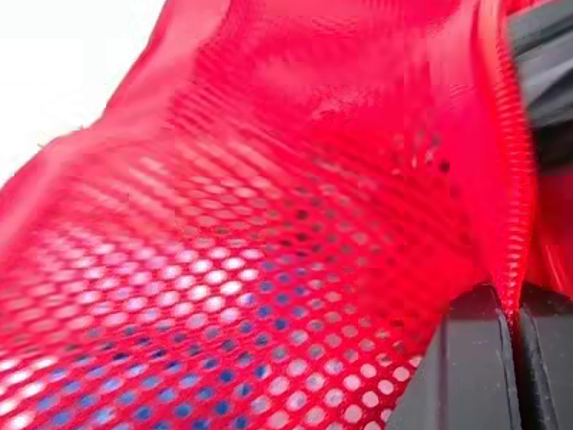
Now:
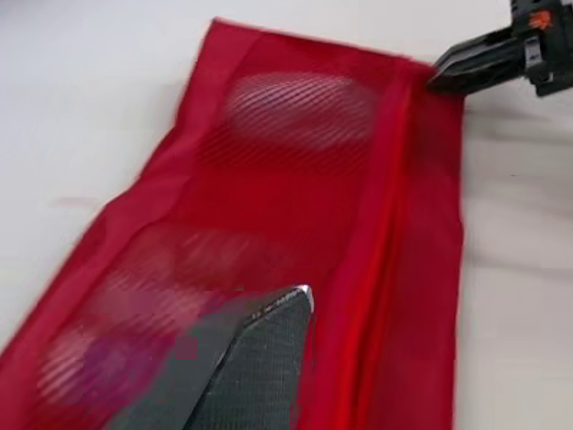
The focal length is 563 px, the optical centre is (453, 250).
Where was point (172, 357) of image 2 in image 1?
on the gripper
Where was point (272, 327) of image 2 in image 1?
on the gripper
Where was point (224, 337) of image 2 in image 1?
on the gripper
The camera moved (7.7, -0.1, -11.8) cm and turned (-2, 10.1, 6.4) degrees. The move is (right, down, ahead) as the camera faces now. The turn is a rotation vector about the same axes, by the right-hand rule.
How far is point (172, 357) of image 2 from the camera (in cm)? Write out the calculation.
Match in image 1: it moves with the camera, so can't triangulate
Estimated depth ≈ 7.1 cm
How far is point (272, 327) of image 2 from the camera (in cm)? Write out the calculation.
Match in image 1: it moves with the camera, so can't triangulate
Estimated depth ≈ 8.5 cm
